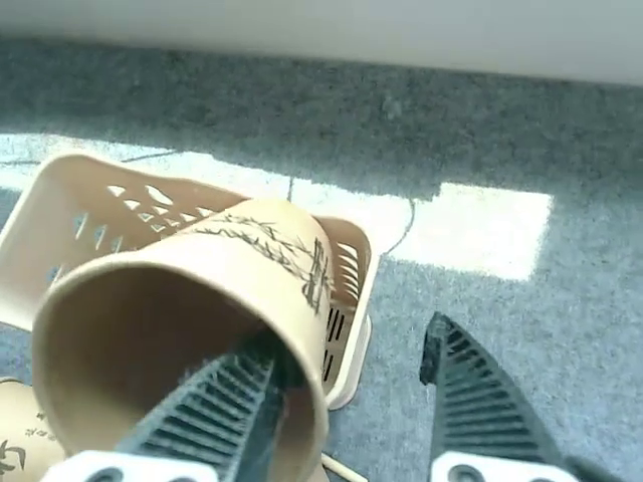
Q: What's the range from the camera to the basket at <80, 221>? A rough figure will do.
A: The camera is 8 in from the basket at <80, 221>.
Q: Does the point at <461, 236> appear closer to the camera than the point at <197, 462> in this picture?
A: No
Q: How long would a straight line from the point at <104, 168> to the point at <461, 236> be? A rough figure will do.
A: I get 9 in.
